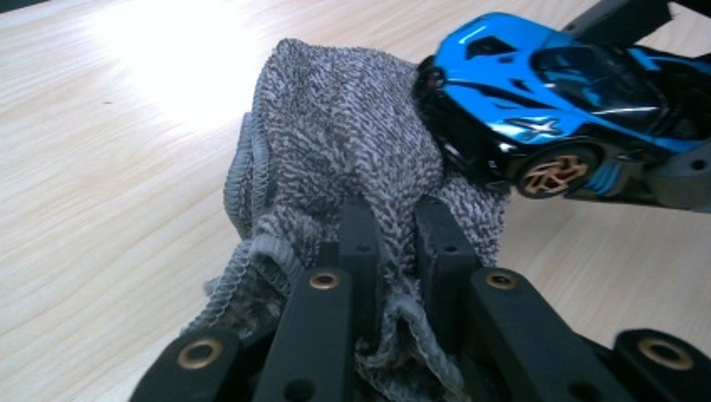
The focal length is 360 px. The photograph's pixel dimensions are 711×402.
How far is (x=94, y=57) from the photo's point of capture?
24.0cm

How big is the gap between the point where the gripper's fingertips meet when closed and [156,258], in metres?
0.119

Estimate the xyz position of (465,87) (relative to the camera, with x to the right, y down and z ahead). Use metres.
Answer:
(0.033, -0.034, 0.108)

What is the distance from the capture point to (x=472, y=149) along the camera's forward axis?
107 mm

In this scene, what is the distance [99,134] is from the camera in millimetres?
205

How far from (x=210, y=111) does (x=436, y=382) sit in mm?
200

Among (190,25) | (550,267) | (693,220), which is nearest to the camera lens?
(550,267)

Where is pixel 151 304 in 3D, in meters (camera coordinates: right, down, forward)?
(-0.088, 0.045, 0.157)

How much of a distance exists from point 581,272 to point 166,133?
23.8cm

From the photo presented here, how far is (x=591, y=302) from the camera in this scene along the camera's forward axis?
17.4cm

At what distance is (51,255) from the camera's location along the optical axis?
16.4cm

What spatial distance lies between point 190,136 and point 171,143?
11 mm

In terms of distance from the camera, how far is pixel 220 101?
0.748 ft

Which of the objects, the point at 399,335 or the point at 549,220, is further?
the point at 549,220

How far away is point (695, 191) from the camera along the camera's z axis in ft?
0.341

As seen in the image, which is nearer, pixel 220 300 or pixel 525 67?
pixel 220 300

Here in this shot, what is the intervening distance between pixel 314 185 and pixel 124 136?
168 mm

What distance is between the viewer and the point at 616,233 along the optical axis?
0.198m

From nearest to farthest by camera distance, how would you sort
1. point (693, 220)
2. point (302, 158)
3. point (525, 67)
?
point (302, 158) → point (525, 67) → point (693, 220)

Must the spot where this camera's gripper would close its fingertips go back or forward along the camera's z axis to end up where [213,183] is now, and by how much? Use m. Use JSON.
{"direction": "forward", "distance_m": 0.082}

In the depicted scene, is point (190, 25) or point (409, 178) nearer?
point (409, 178)

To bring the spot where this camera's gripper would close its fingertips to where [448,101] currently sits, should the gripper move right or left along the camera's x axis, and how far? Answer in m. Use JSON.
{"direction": "right", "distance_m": 0.017}

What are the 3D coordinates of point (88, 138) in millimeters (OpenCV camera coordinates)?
(-150, -35, 203)

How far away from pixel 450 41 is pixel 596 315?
14.5 centimetres

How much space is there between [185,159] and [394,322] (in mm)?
166

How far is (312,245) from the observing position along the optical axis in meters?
0.090

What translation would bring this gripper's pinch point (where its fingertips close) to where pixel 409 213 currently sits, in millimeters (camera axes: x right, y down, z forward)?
(3, -3, -21)
